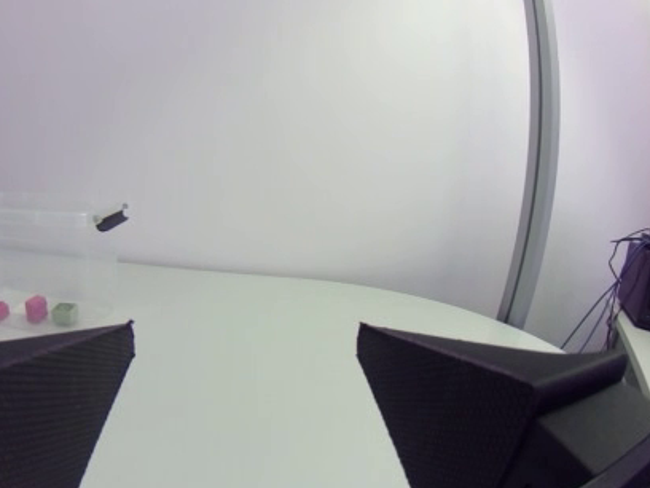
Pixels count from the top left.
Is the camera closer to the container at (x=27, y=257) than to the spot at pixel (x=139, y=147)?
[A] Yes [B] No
A
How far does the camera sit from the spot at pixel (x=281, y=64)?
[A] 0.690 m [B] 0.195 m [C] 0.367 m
A
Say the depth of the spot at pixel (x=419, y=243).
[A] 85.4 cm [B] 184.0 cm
A
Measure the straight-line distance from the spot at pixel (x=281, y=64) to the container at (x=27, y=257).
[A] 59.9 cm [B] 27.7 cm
A
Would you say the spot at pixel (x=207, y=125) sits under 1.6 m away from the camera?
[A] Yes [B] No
A
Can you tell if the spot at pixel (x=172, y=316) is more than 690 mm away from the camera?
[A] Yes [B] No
B
